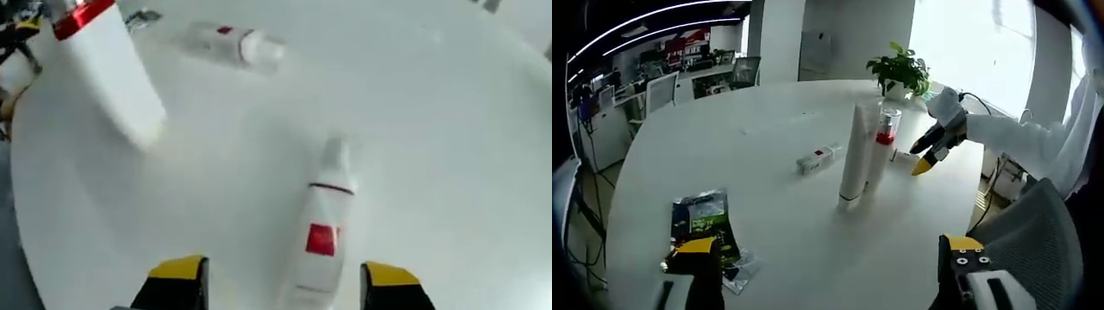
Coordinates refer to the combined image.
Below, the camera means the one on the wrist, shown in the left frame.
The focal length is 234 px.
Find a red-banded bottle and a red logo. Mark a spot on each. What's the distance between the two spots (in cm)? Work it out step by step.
Red-banded bottle: pixel (105, 61), depth ≈ 9.8 cm
Red logo: pixel (317, 243), depth ≈ 11.0 cm
Offset in the image plane ≈ 15.6 cm
Depth offset = 11.0 − 9.8 = 1.2 cm
Straight-line distance = √(offset in the image plane² + depth offset²) = √(15.6² + 1.2²) = 15.6 cm
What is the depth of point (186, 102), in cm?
19.9
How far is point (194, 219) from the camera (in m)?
0.14
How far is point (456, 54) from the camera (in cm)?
26.1
